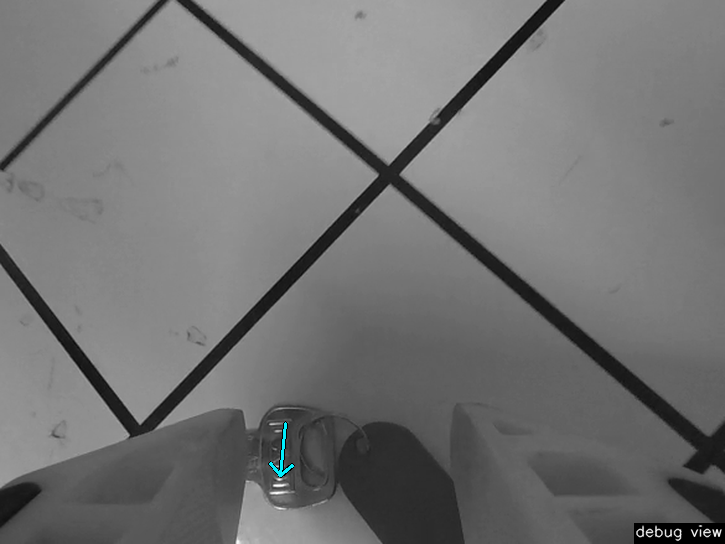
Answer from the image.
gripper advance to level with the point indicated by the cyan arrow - 1.8 cm
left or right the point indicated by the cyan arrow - Left
